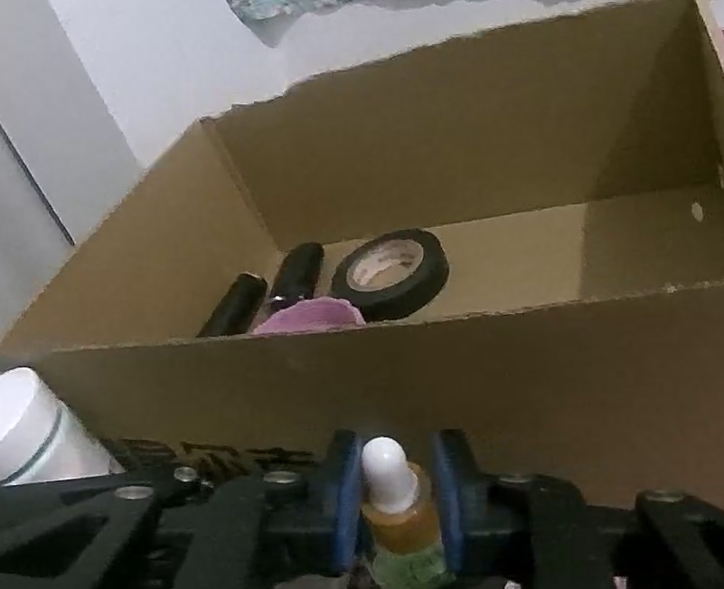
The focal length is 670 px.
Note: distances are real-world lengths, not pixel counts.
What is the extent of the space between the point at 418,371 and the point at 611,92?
0.223 m

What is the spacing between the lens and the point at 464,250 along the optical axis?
41.5 cm

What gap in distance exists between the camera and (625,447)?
20.2 centimetres

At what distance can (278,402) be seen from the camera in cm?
24.3

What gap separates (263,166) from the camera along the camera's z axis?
0.464 meters

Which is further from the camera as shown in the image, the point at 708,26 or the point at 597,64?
the point at 597,64

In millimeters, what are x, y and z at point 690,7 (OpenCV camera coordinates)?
(166, -148, 299)

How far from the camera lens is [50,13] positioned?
1038 millimetres

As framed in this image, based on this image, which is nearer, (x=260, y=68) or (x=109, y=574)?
(x=109, y=574)

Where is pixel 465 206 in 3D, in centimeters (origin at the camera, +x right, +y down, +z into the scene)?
(6.5, -5.6, 42.7)

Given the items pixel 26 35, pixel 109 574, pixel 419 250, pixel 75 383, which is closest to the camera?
pixel 109 574

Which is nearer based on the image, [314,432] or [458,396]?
[458,396]

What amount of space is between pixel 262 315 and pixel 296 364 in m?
0.224

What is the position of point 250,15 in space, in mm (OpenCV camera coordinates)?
(-274, -671, 1544)

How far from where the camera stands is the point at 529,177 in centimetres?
39.6

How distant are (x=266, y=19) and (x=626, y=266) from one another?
1442 mm

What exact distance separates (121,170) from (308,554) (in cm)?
123.9

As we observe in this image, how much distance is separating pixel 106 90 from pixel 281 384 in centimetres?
107.9

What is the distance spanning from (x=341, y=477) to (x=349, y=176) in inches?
13.88

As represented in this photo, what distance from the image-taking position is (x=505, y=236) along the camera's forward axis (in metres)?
0.408

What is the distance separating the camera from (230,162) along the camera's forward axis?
1.550 feet

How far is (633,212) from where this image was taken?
37.3cm

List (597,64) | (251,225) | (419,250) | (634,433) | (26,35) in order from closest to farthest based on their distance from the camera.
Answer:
(634,433) < (597,64) < (419,250) < (251,225) < (26,35)
